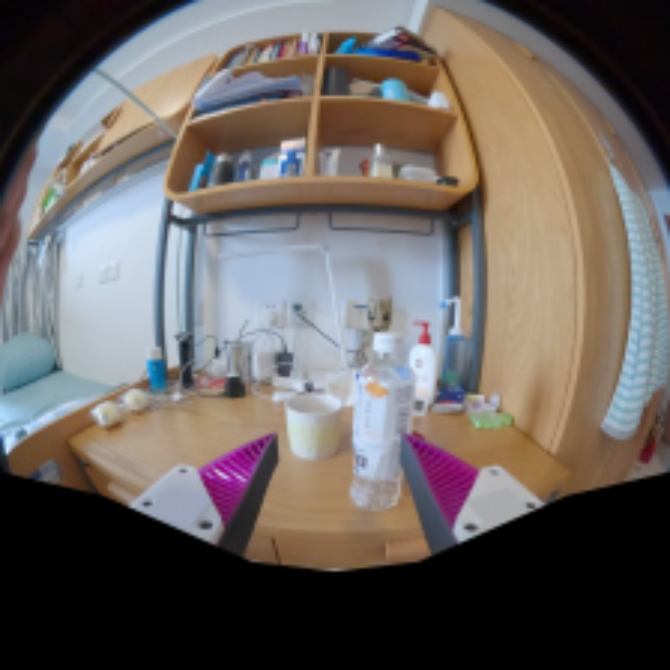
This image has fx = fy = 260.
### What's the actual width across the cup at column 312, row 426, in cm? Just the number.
8

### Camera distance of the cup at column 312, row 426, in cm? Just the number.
35

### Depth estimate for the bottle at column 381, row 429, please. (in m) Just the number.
0.23

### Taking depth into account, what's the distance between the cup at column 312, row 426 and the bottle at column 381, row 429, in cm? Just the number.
15

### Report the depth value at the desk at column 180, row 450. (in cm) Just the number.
35

